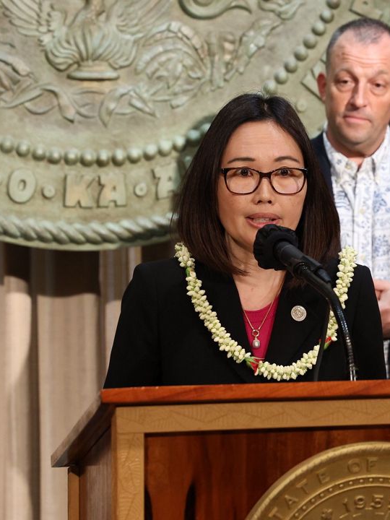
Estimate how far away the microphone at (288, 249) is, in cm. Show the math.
Edge pixels: (255, 257), (329, 275)
Physical span parallel to the image plane ≈ 13.3 cm
Span in pixels = sqrt((329 - 255)^2 + (275 - 257)^2) = 76 px
Focal length ≈ 2080 px
Distance = focal length * physical span / span in pixels = 2080 * 13.3 / 76 = 364.0 cm
